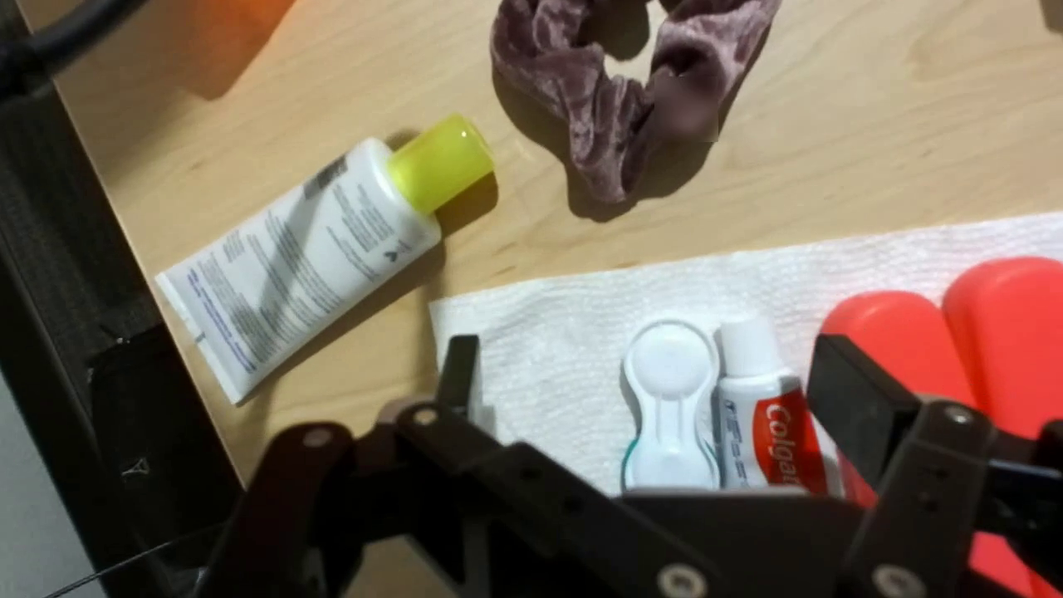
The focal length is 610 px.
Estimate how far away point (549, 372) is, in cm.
21.1
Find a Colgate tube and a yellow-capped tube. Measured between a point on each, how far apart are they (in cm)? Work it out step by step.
Colgate tube: pixel (768, 428), depth ~ 19.0 cm
Yellow-capped tube: pixel (298, 267), depth ~ 19.7 cm
Gap in the image plane ~ 15.7 cm
Depth gap = 19.7 - 19.0 = 0.7 cm
Total distance = sqrt(gap in the image plane**2 + depth gap**2) = sqrt(15.7**2 + 0.7**2) = 15.7 cm
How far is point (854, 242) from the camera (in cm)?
20.0
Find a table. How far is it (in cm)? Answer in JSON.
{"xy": [913, 174], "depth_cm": 19.9}
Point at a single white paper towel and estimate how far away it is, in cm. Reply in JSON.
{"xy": [539, 349], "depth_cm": 21.0}
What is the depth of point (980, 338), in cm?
18.3
